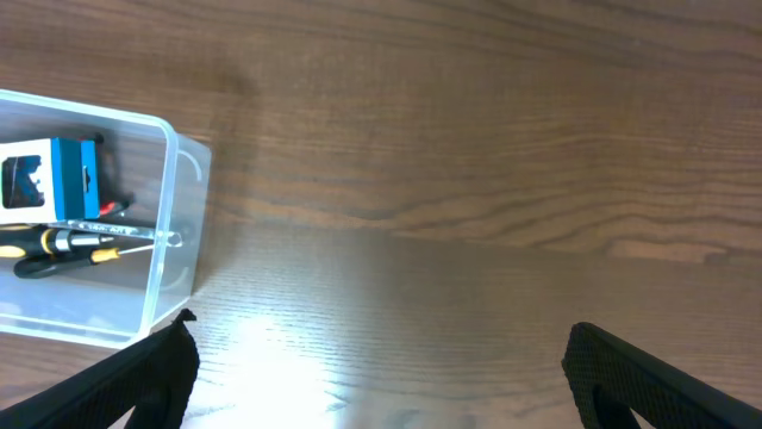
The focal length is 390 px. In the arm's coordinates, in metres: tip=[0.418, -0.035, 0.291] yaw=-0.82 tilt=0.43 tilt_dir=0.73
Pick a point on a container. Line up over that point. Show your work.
Container: at (97, 305)
Spot straight below the gripper: (376, 247)
Error right in the picture ≈ -0.291 m
Error up in the picture ≈ -0.062 m
Picture right, in the arm's axes = (cos(yaw), sin(yaw)) = (cos(-0.82), sin(-0.82)) = (0.682, -0.731)
Picture up, in the arm's axes = (-sin(yaw), cos(yaw)) = (0.731, 0.682)
Move = error right × picture right + error up × picture up = -0.291 × (0.682, -0.731) + (-0.062) × (0.731, 0.682) = (-0.244, 0.170) m
Goal = tip + move = (0.418, -0.035) + (-0.244, 0.170) = (0.174, 0.135) m
Distance to move = √((-0.244)² + 0.170²) = 0.297 m
Lined up before the move (within 0.02 m)? 0.297 ≥ 0.02, so no
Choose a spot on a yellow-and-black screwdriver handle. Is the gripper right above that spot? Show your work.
Yellow-and-black screwdriver handle: at (25, 240)
Spot straight below the gripper: (376, 247)
Error right in the picture ≈ -0.336 m
Error up in the picture ≈ 0.008 m
Picture right, in the arm's axes = (cos(yaw), sin(yaw)) = (cos(-0.82), sin(-0.82)) = (0.682, -0.731)
Picture up, in the arm's axes = (-sin(yaw), cos(yaw)) = (0.731, 0.682)
Move = error right × picture right + error up × picture up = -0.336 × (0.682, -0.731) + 0.008 × (0.731, 0.682) = (-0.223, 0.251) m
Goal = tip + move = (0.418, -0.035) + (-0.223, 0.251) = (0.195, 0.216) m
Distance to move = √((-0.223)² + 0.251²) = 0.336 m
Lined up (within 0.02 m)? 0.336 ≥ 0.02, so no
